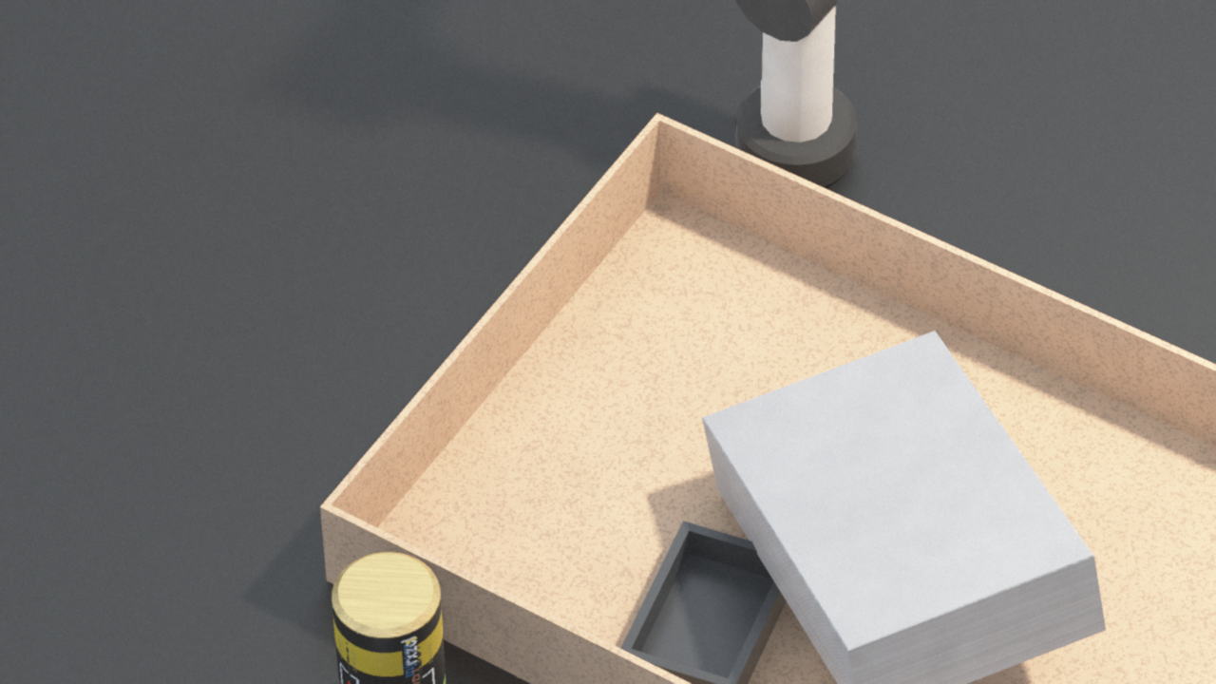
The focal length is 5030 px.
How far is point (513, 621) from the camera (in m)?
3.123
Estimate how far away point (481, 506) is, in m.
3.251
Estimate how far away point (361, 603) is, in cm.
305.0
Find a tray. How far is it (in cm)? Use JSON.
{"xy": [707, 609], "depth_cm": 319.0}
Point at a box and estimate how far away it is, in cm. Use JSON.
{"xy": [903, 522], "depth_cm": 309.8}
